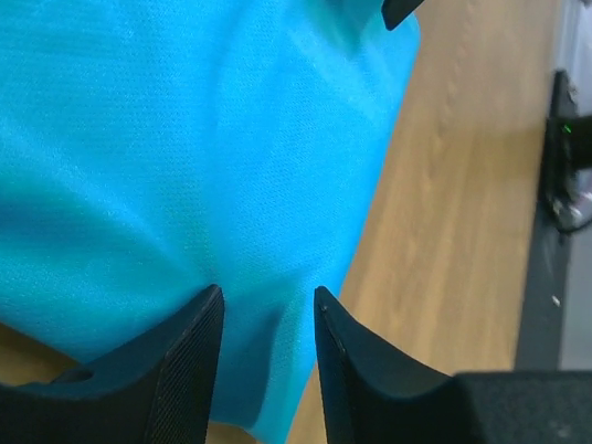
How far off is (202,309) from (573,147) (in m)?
0.51

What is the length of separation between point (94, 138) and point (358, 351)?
0.10 metres

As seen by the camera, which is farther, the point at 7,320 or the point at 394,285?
the point at 394,285

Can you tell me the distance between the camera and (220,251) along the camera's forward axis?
15.0 cm

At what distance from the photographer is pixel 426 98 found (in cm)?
29.3

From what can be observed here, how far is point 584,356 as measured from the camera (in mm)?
564

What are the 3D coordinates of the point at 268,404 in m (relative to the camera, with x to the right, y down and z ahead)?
(-0.010, 0.069, 0.159)

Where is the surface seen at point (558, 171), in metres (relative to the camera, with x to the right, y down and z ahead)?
(0.290, -0.055, 0.487)

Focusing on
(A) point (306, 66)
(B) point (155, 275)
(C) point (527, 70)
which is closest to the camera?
(B) point (155, 275)

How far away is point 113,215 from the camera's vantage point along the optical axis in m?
0.12

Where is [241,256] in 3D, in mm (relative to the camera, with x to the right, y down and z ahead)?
(-20, 13, 158)

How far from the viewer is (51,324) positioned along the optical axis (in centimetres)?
11.0

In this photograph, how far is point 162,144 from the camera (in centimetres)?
13.9

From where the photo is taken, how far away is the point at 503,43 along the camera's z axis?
416 millimetres

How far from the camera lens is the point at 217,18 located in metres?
0.16

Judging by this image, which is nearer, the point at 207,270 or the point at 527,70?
the point at 207,270

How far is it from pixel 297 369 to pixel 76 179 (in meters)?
0.11

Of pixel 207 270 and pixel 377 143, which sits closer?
pixel 207 270

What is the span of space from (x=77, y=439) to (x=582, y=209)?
2.065ft

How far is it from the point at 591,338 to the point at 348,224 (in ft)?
1.88

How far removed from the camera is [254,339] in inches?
6.23

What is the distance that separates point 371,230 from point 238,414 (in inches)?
4.82

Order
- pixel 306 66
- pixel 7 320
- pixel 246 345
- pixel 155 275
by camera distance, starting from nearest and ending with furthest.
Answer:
pixel 7 320 → pixel 155 275 → pixel 246 345 → pixel 306 66
